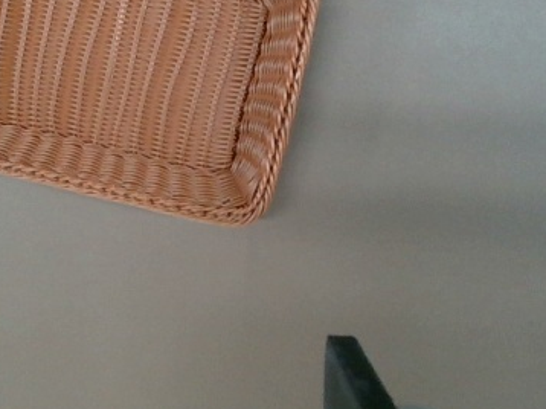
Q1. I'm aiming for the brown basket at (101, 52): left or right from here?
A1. left

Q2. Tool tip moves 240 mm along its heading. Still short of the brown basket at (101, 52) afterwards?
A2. yes

